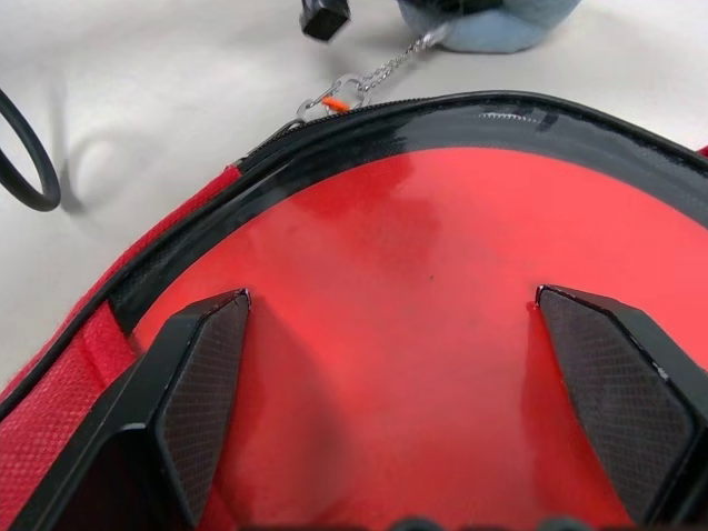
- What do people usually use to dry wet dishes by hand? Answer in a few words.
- A tea towel
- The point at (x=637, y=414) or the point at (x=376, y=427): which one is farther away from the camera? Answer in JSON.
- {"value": "point at (x=376, y=427)"}
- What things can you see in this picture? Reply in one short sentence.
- I can see a red bag-like item with black trim, black gripper fingers, a metal chain, a pale blue soft item and a black loop on a white surface.
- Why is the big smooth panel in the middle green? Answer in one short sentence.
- The big smooth panel in the middle is red, not green.
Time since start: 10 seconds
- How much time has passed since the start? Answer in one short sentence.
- 10 seconds have passed since the start.
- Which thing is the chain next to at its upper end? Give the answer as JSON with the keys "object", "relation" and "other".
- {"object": "metal chain", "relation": "next to", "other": "pale blue soft item"}
